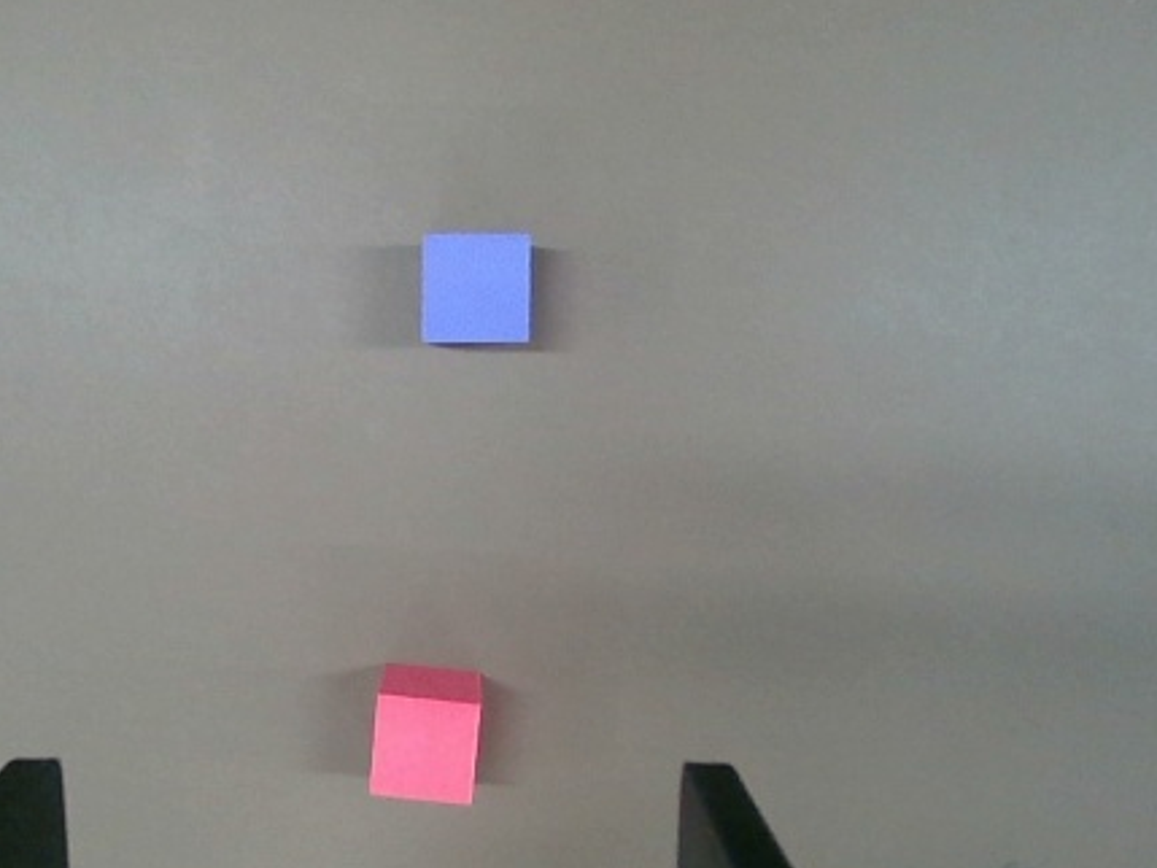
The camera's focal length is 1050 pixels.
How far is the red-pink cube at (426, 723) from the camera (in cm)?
61.4
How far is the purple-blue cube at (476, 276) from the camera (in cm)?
59.2
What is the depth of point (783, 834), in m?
0.669
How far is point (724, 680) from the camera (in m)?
0.661
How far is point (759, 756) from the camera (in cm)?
66.5
